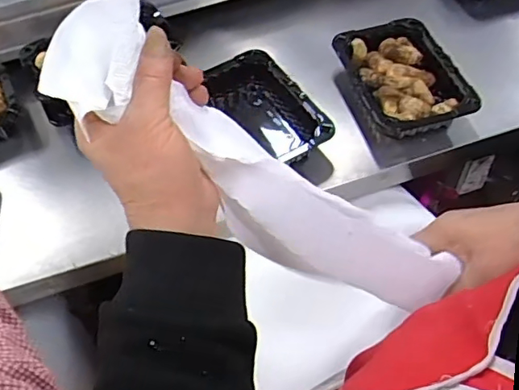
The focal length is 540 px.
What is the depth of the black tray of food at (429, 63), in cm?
69.3
